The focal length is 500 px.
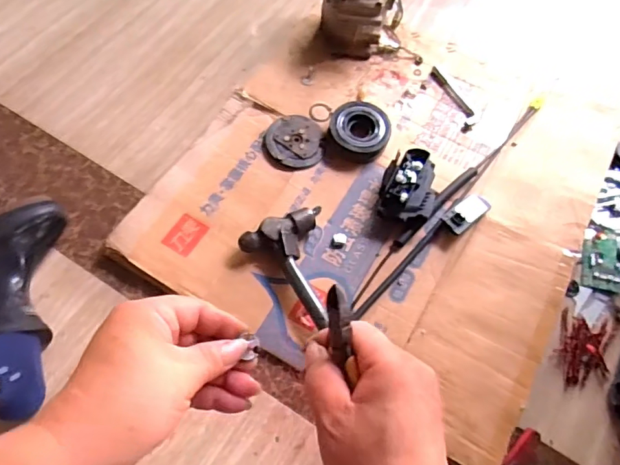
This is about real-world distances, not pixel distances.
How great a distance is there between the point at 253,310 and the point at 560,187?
1.776 ft

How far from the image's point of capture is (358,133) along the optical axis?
0.86m

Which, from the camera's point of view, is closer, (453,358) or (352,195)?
(453,358)

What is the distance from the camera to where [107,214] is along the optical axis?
31.47 inches

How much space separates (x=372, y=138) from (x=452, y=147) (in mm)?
149

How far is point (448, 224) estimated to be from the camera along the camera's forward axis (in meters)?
0.77

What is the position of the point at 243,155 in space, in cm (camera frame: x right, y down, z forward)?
(-11.3, -12.9, 83.5)

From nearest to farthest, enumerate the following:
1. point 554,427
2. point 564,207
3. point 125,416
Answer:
1. point 125,416
2. point 554,427
3. point 564,207

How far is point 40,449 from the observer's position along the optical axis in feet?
0.76

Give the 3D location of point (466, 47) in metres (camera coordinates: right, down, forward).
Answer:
(0.309, -0.365, 0.979)

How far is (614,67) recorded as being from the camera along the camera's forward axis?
101.7 cm

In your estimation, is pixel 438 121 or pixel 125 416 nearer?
pixel 125 416

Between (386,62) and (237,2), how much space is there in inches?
13.86

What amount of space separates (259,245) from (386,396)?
1.594 feet

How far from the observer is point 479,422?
67.3cm

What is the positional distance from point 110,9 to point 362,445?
1.03 meters

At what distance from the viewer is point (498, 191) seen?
849 mm

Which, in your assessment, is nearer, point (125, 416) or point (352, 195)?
point (125, 416)

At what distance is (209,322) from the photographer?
1.036ft

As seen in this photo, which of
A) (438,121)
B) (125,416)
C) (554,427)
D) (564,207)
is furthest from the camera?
(438,121)

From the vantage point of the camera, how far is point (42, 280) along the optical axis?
734 mm

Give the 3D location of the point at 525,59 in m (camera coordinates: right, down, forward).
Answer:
(0.425, -0.340, 0.975)

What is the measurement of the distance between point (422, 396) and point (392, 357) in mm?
26
